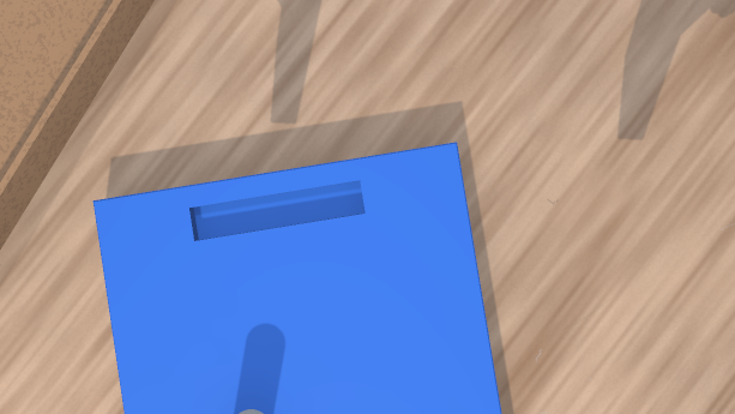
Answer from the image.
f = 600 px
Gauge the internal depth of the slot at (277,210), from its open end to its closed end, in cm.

0.5

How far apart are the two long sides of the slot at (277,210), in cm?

1.1

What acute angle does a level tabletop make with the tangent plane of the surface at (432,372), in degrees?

0

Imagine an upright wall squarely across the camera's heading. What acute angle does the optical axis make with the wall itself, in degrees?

2

